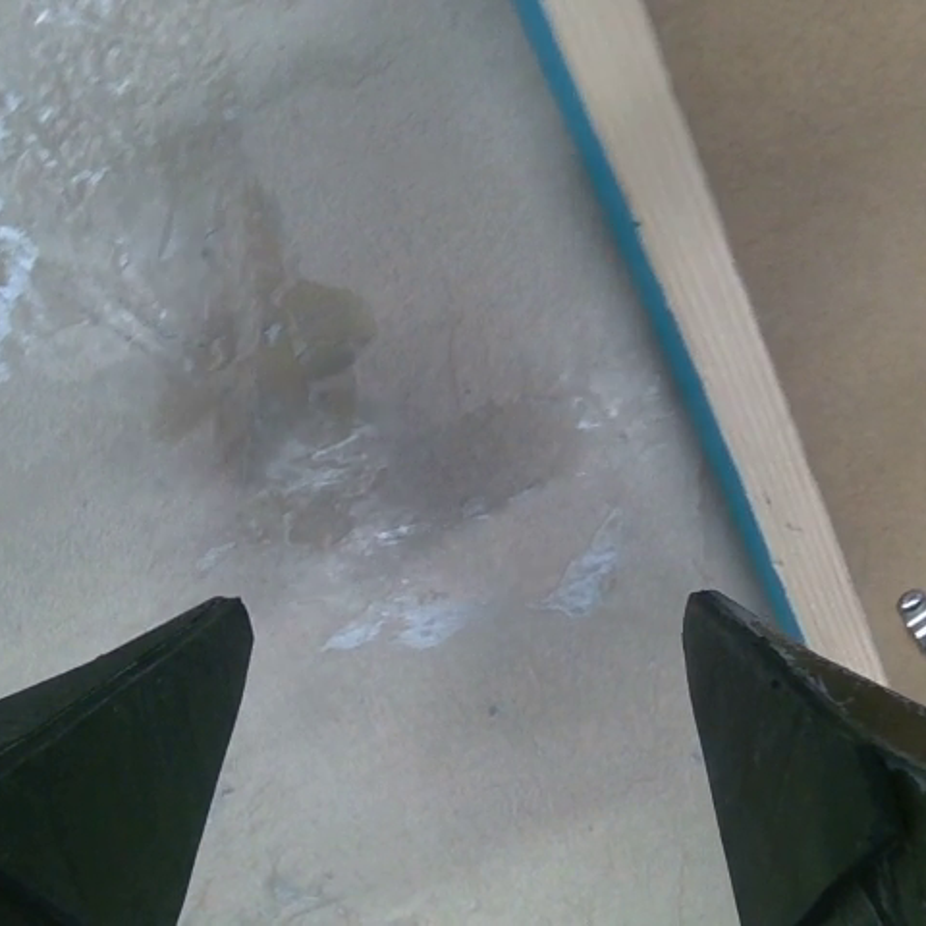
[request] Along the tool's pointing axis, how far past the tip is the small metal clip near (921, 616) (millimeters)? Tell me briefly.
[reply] About 29 millimeters.
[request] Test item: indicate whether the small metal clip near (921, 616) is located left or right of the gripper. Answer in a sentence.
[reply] The answer is right.
